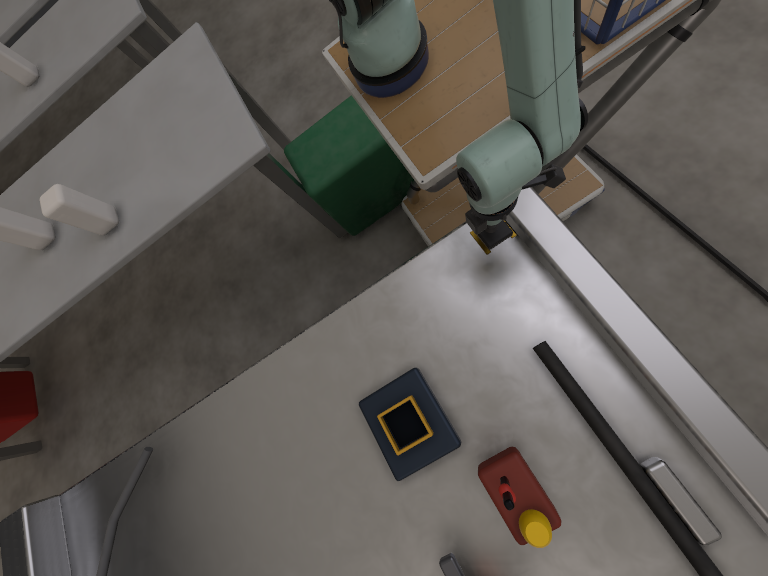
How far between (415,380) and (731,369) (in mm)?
1344

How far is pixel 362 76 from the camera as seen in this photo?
674 mm

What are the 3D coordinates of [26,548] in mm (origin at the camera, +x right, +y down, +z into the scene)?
(-872, 636, 777)

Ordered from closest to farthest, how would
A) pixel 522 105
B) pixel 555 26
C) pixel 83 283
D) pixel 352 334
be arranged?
pixel 555 26, pixel 522 105, pixel 352 334, pixel 83 283

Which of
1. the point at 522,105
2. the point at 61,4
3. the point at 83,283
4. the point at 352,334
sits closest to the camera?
the point at 522,105

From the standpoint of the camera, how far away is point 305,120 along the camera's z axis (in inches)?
79.81

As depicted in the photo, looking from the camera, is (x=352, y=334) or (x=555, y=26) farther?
(x=352, y=334)

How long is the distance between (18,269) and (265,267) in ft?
3.197

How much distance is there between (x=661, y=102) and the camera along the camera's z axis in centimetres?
144.3

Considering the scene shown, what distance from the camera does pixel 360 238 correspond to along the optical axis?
1741 millimetres

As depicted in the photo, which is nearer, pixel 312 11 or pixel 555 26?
pixel 555 26

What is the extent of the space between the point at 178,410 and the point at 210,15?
296.8 centimetres

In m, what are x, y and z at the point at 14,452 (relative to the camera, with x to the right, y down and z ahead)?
(-2.288, 1.019, 1.973)

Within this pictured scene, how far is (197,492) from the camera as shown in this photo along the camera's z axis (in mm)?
764

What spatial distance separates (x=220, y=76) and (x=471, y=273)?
117.5 centimetres

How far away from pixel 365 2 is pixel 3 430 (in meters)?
2.846

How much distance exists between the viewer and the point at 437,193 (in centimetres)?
151.2

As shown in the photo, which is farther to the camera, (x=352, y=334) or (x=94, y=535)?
(x=94, y=535)

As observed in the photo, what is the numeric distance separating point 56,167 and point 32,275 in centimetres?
47.0

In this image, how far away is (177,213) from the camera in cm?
107.8

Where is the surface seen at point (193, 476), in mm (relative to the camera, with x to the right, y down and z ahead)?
(-464, 459, 776)

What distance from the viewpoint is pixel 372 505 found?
0.646 m

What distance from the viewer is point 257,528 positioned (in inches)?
27.71
